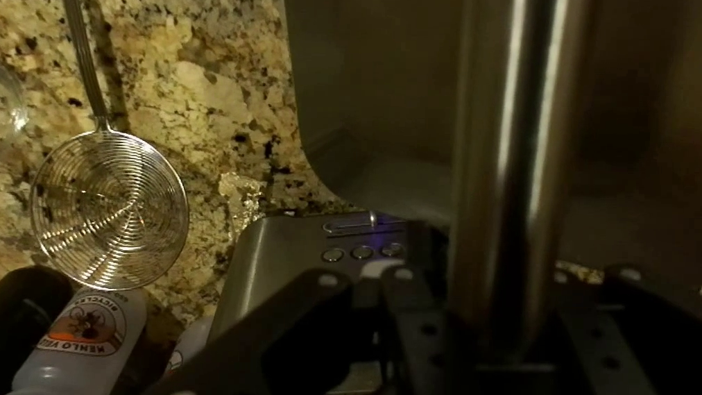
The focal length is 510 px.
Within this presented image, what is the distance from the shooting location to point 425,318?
0.101 meters

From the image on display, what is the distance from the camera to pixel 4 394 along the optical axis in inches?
15.83

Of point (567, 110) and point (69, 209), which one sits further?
point (69, 209)

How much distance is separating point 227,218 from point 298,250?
11.0 centimetres

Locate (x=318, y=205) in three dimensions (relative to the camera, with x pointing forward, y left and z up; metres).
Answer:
(0.488, 0.031, -0.008)

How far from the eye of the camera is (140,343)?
0.517 m

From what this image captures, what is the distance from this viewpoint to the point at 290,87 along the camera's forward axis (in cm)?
43.7

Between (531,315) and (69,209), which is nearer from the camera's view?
(531,315)

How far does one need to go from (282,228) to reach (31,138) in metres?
0.241

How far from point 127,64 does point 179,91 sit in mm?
46

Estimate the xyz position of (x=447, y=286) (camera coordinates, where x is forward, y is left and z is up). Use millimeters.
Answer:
(117, -22, -21)

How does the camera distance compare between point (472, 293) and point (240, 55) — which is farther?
point (240, 55)

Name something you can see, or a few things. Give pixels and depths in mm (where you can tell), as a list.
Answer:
- handle bar [519, 137]: 93 mm
- wire skimmer [111, 206]
- steel toaster [284, 254]: 415 mm

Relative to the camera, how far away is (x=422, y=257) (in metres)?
0.142

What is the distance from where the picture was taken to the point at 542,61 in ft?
0.288

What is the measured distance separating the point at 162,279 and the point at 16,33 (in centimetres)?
25.8

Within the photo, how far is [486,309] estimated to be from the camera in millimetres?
108

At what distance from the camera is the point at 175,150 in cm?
46.1
